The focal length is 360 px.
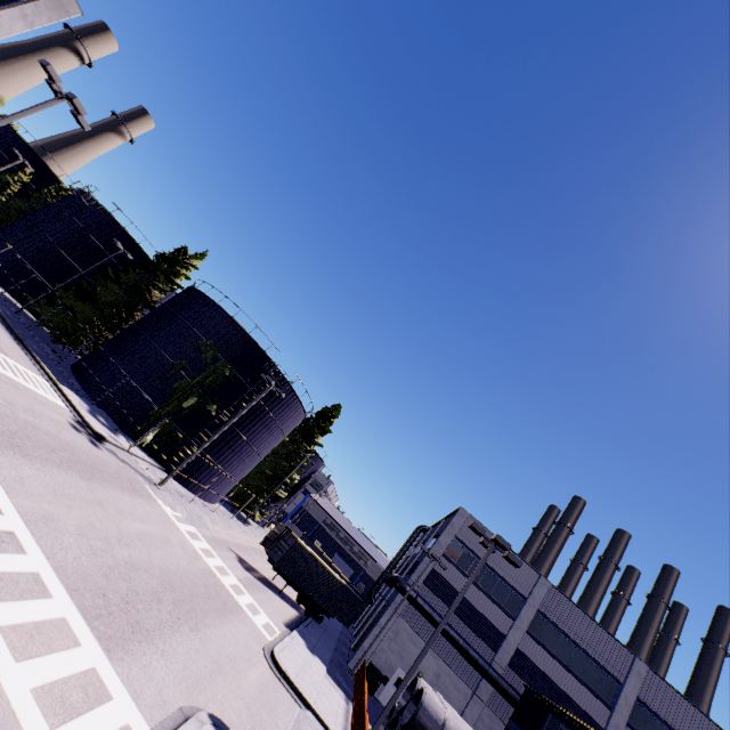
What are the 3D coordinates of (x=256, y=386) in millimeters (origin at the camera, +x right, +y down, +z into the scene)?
(-9653, 1870, 32344)

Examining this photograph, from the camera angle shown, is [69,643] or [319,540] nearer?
[69,643]

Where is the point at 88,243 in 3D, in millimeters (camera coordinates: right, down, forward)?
(-28915, -12699, 38156)

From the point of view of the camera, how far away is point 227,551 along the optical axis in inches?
1023

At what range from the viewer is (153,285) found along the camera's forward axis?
37281mm

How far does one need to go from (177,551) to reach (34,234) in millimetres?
38276

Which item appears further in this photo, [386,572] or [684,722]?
[386,572]

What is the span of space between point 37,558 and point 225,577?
13.4 metres

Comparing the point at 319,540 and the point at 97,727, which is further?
the point at 319,540

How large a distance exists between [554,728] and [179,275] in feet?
148

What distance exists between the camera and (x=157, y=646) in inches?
423

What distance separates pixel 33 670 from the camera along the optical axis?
7.00 m

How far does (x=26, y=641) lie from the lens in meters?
7.36

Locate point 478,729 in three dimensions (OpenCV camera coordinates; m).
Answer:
(8.03, 25.79, 25.83)

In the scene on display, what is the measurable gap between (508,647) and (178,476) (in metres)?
29.1

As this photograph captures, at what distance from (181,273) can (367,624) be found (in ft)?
131

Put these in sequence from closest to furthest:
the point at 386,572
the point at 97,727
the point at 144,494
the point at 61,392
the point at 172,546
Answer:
1. the point at 97,727
2. the point at 172,546
3. the point at 144,494
4. the point at 61,392
5. the point at 386,572

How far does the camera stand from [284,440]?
46156 millimetres

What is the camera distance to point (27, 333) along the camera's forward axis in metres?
28.4

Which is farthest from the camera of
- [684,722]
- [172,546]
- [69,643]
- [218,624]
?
[684,722]

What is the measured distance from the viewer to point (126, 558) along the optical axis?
13.3 meters

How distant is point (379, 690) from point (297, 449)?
24976mm

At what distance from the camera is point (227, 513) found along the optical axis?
37.4 m
